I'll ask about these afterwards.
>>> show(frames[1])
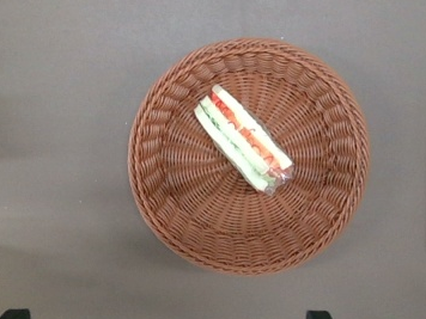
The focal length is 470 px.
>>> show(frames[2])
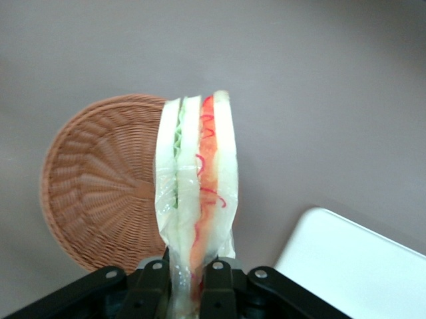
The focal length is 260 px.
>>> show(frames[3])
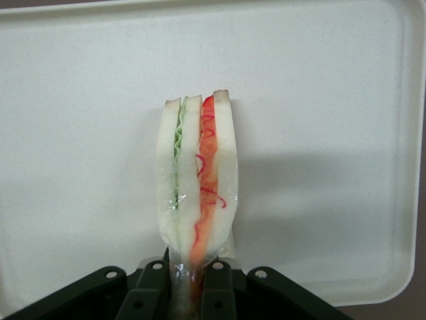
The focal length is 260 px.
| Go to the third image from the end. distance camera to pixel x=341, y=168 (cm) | 58 |
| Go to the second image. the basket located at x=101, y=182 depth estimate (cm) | 42 |
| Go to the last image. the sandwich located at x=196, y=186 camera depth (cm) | 14 |
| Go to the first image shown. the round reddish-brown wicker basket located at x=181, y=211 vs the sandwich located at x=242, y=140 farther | round reddish-brown wicker basket |
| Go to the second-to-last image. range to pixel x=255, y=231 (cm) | 45 |
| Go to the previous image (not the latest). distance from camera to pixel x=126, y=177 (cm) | 42 |
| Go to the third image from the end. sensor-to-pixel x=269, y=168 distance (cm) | 49 |
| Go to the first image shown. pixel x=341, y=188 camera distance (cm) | 58 |
